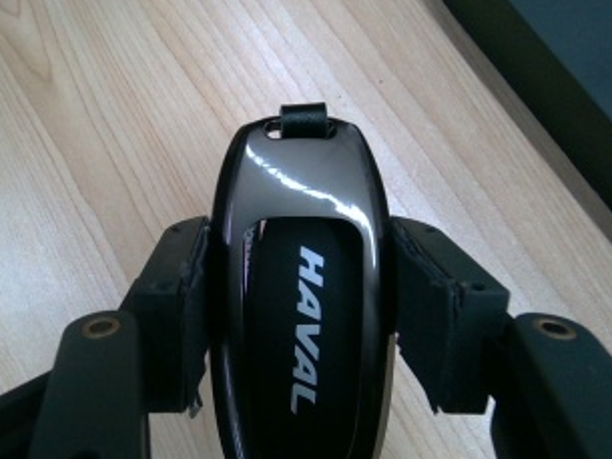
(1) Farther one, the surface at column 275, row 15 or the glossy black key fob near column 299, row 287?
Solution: The surface at column 275, row 15.
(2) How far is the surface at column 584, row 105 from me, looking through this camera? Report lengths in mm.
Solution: Approx. 161 mm.
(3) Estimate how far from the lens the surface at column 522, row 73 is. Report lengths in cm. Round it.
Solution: Approx. 18 cm.
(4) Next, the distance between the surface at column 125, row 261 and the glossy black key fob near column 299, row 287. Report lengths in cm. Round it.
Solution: Approx. 12 cm.
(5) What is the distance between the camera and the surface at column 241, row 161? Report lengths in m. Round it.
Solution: Approx. 0.09 m.
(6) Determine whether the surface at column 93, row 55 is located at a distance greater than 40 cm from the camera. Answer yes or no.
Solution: No.
